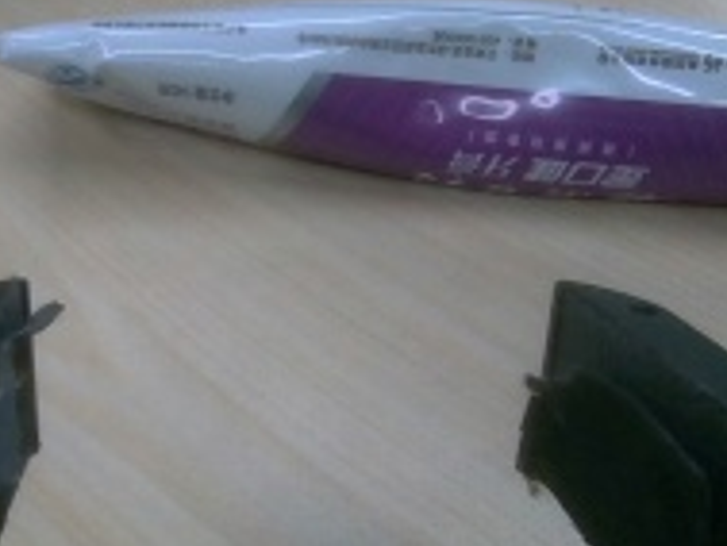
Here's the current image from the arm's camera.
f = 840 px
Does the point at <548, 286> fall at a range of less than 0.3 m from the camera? yep
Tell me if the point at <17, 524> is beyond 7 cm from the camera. yep
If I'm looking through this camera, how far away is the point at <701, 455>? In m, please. ~0.077 m
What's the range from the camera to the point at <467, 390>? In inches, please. ~6.3 in
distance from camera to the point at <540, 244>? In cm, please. ~17.9 cm
